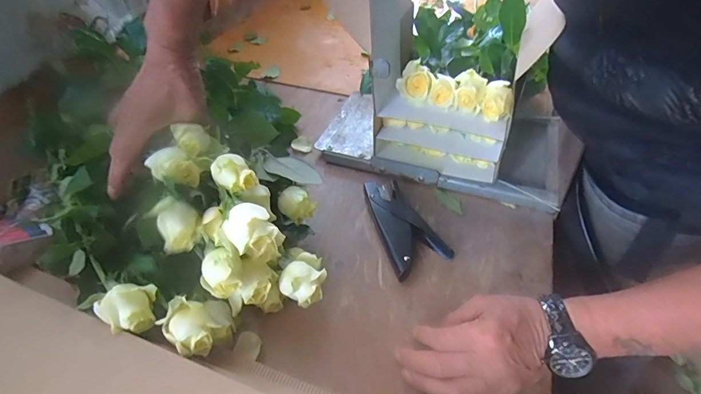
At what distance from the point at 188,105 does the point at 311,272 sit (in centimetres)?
21.8

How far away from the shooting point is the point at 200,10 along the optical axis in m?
0.405

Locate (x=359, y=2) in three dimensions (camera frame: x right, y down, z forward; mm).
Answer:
(24, -518, 1024)

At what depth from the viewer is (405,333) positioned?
1.345 ft

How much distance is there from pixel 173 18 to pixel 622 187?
50.0cm

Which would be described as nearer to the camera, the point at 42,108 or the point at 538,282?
the point at 538,282

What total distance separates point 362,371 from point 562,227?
1.060ft

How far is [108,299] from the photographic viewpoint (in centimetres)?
35.4

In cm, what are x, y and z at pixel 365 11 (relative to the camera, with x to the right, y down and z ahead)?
(3.9, -49.2, 102.3)

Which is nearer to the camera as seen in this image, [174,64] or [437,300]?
[174,64]

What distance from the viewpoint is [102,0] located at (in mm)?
770

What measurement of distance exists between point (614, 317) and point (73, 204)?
553mm

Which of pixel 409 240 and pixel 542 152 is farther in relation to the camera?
pixel 542 152

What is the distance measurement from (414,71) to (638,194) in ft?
0.995

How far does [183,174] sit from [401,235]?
0.856 feet

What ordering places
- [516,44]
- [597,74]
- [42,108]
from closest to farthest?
[597,74] < [516,44] < [42,108]

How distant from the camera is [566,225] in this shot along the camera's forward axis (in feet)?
1.648

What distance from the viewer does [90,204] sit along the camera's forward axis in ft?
1.433

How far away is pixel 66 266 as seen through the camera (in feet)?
1.322

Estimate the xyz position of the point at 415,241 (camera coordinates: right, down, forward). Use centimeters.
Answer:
(8.2, 5.6, 48.8)

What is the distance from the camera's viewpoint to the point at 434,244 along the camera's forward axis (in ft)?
1.635

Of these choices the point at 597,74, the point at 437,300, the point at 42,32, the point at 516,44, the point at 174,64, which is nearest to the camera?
the point at 597,74

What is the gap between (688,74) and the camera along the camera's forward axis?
234mm
